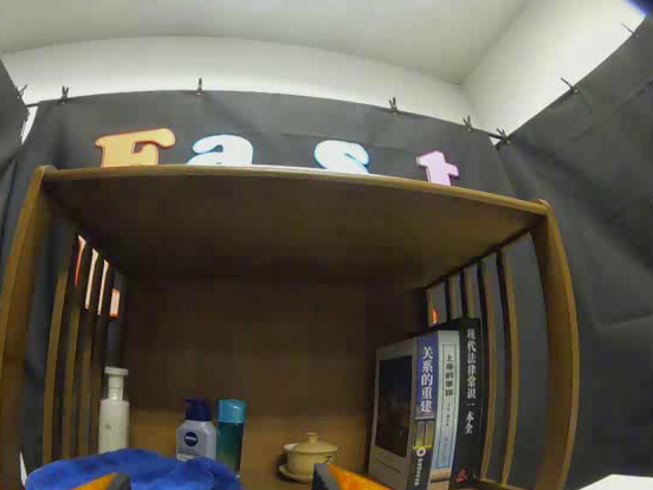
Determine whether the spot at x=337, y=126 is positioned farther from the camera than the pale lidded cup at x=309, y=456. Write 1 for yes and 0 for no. 1
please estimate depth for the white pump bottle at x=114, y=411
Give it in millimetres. Approximately 473mm.
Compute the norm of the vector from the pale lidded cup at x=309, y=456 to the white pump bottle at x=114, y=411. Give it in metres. Approximately 0.338m.
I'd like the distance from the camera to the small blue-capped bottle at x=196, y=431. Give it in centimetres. Approximately 52.1cm.
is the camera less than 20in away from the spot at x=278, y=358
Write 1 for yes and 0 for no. 0
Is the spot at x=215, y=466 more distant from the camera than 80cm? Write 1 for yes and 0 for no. 0
